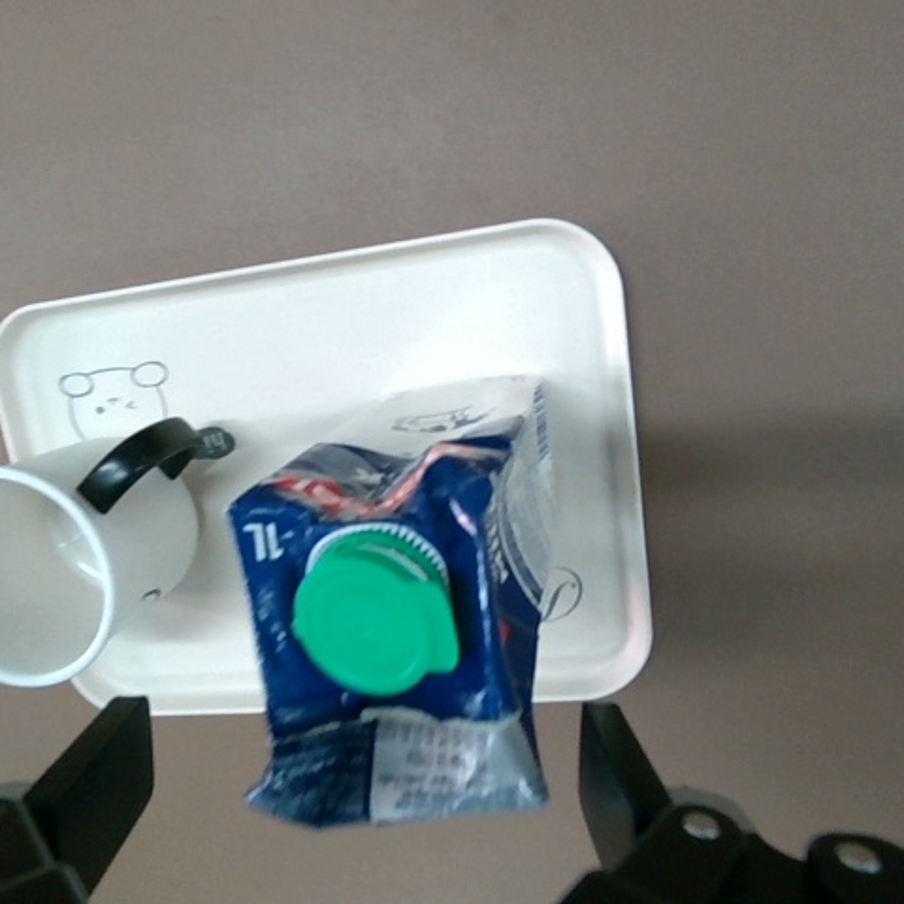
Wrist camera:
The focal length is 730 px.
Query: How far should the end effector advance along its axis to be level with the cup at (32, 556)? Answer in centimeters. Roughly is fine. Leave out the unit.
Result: 19
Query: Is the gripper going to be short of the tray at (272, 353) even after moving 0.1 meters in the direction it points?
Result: Yes
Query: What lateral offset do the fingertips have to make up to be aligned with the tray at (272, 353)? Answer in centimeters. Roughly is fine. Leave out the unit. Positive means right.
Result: -6
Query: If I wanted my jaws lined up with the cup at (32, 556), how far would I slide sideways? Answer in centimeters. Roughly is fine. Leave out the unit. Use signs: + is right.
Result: -17
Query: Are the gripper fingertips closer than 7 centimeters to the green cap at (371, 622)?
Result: Yes
